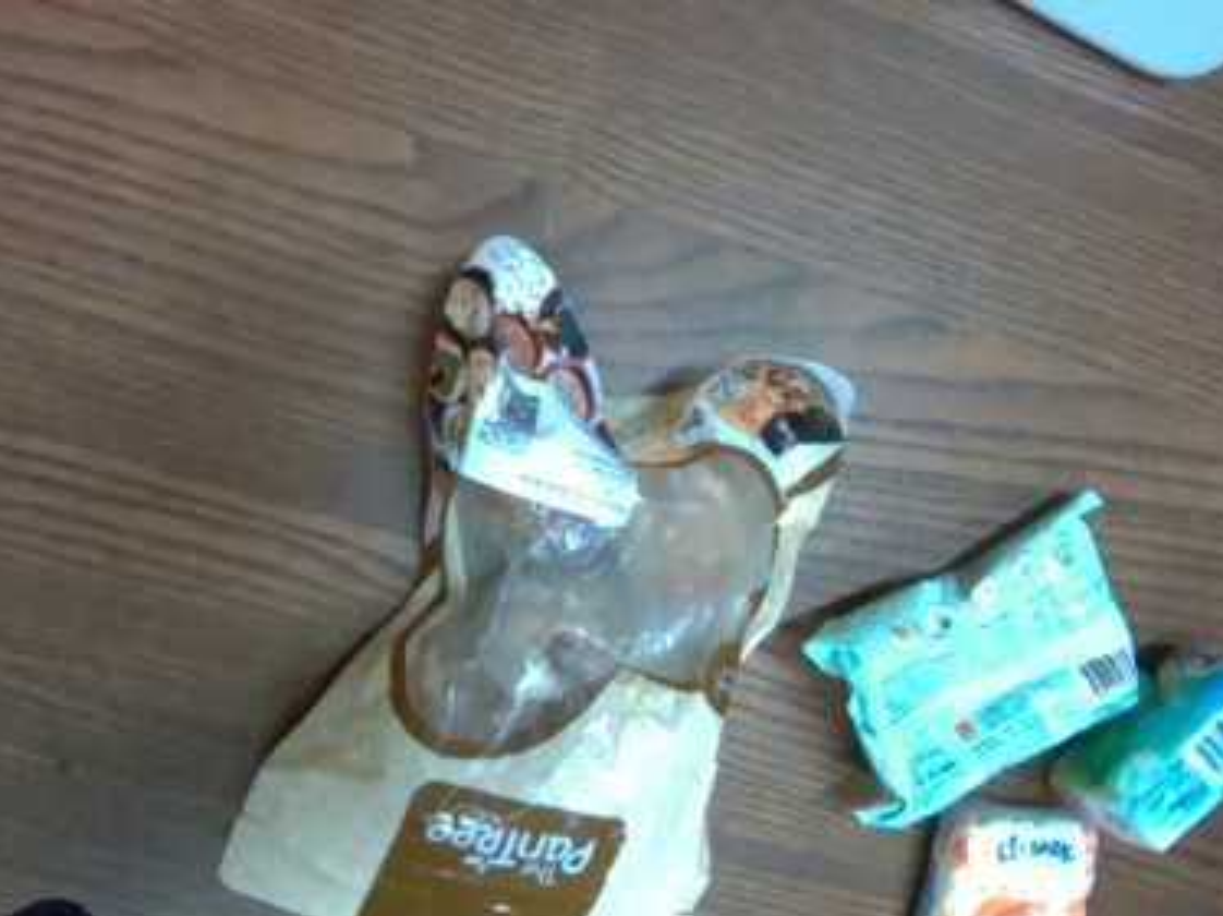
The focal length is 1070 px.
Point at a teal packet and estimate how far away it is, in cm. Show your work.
Position in the image: (982, 659)
Endpoints: (939, 577), (1029, 758)
Apparent size = √((1029 − 939)² + (758 − 577)²) = 202 px
True size ≈ 7.0 cm
Depth = focal length × true size / apparent size = 1070 × 7.0 / 202 = 37.1 cm
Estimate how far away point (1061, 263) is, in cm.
37.4
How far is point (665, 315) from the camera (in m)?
0.35
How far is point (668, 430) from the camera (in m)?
0.32
